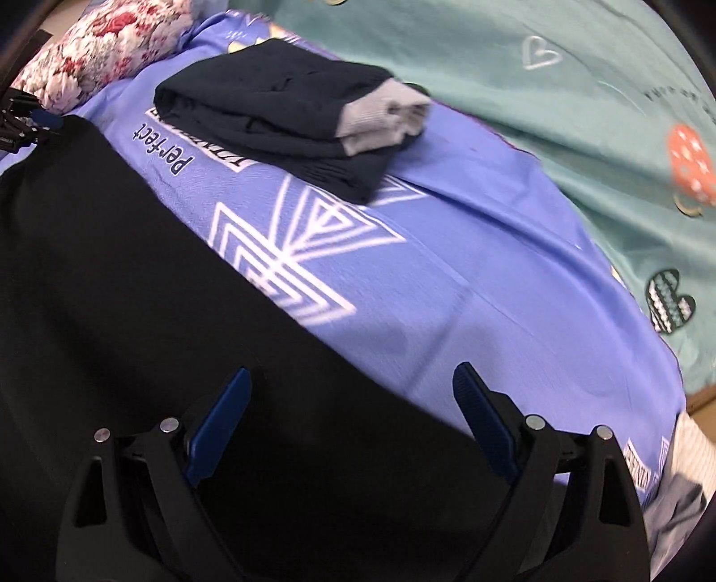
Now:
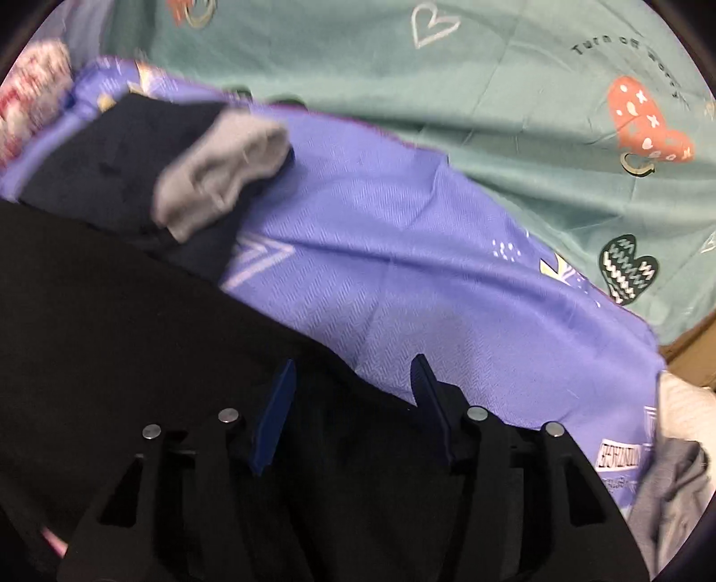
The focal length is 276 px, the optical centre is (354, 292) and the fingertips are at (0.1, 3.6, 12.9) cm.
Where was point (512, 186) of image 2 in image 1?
[586, 201]
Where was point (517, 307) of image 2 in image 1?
[580, 290]
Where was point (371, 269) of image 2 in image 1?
[482, 225]
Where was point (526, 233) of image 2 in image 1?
[592, 243]
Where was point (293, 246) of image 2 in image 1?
[426, 193]
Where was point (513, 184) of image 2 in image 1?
[587, 199]
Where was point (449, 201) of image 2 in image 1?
[538, 196]
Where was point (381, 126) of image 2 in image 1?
[489, 126]
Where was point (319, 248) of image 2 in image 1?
[445, 199]
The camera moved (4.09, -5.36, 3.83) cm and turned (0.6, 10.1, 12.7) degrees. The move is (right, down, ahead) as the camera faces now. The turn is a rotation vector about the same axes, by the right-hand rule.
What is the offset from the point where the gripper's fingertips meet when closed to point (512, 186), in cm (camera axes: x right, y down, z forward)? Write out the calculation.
Same point in image 1: (586, 201)
Lens distortion: too large to triangulate
Depth by eye ≈ 24.4 cm
Right of the camera ≈ 16.9 cm
Down from the camera ≈ -11.3 cm
Offset = (right, down, depth) − fingertips = (16.9, -11.3, 24.4) − (0.1, 3.6, 12.9) = (16.8, -14.9, 11.5) cm
Would closing now pinch that exact spot? no
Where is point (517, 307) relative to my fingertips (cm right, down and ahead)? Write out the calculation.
Same point in image 1: (580, 290)
Lens distortion: too large to triangulate
Depth by eye ≈ 19.0 cm
Right of the camera ≈ 12.9 cm
Down from the camera ≈ 1.2 cm
Offset = (right, down, depth) − fingertips = (12.9, 1.2, 19.0) − (0.1, 3.6, 12.9) = (12.8, -2.4, 6.1) cm
Would closing now pinch that exact spot? no
